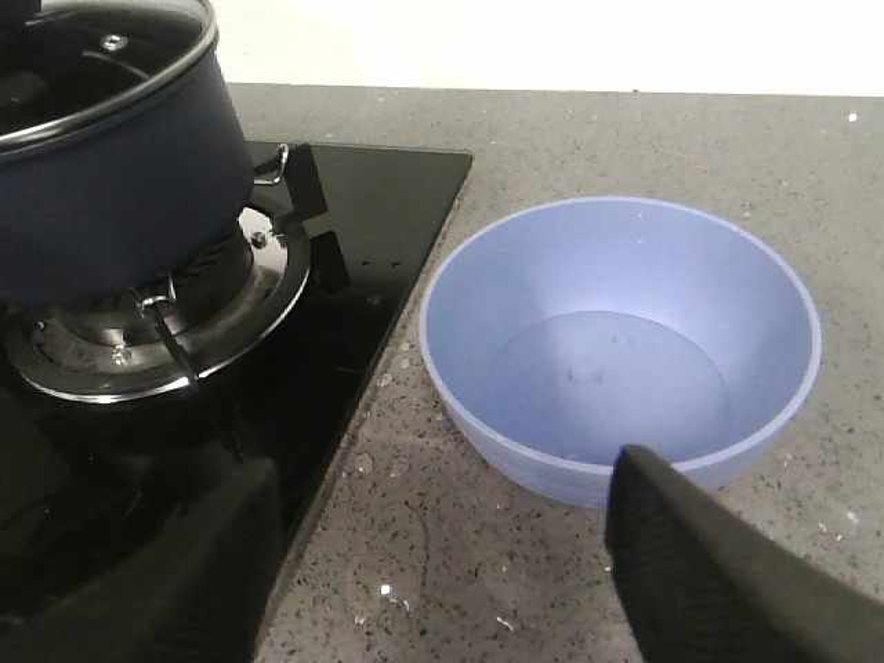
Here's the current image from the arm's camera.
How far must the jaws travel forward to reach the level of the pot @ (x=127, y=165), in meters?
Around 0.19 meters to go.
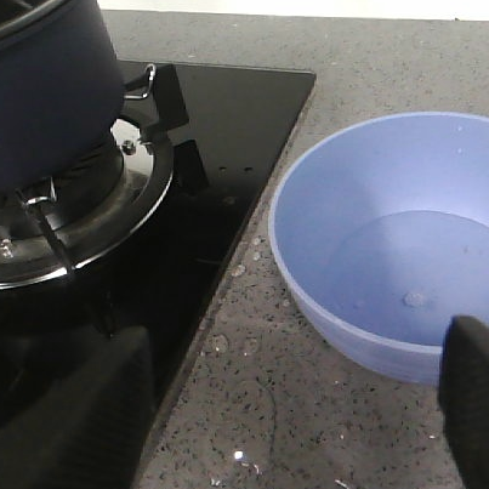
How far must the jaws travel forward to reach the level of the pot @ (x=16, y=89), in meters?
Around 0.19 meters to go.
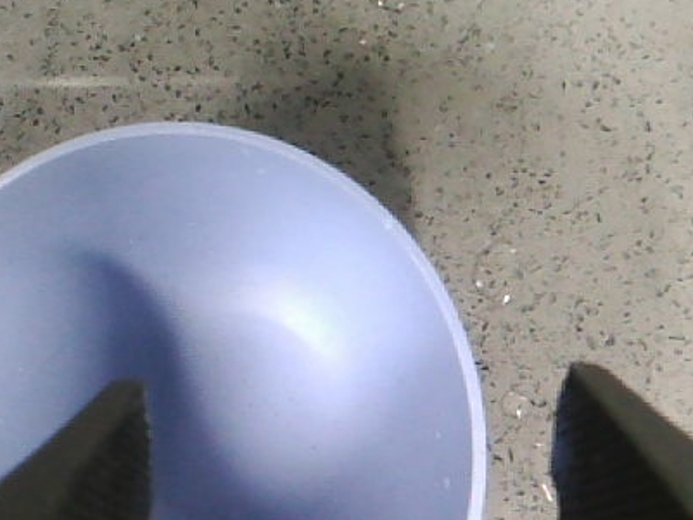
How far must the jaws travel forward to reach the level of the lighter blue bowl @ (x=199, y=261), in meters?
Around 0.13 meters to go.
